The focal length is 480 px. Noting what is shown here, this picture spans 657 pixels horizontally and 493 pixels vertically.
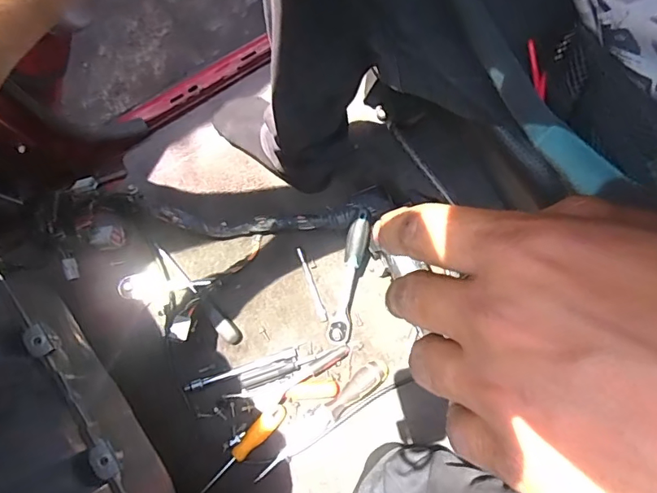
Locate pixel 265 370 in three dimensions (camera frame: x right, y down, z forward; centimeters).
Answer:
(-9.3, 18.3, 70.9)

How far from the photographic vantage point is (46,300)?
0.682 meters

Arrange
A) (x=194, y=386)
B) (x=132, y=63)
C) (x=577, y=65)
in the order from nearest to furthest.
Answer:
(x=577, y=65), (x=194, y=386), (x=132, y=63)

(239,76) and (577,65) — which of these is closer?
(577,65)

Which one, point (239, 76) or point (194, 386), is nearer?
point (194, 386)

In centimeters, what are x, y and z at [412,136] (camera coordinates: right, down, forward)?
(12.8, -16.8, 73.3)

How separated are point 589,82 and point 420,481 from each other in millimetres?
367

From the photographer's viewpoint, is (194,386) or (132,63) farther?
(132,63)

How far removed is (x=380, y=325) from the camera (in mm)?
753

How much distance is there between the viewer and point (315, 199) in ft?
2.566

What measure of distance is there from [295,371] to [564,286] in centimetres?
62.2

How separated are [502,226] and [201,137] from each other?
747 millimetres

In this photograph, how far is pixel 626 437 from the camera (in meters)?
0.109

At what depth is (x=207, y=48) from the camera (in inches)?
55.33

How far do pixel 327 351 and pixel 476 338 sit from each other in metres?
0.596

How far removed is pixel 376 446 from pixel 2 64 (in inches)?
21.78

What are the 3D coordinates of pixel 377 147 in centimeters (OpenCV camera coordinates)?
(8.0, -16.1, 78.4)

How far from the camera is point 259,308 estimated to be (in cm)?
73.8

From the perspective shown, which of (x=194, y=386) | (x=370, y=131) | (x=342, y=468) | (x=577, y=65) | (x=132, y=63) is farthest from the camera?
(x=132, y=63)

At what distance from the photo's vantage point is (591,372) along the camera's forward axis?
11.3 centimetres

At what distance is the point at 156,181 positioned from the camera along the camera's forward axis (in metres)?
0.780

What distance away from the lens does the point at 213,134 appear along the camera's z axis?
2.676ft

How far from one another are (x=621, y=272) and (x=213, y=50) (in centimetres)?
147.3
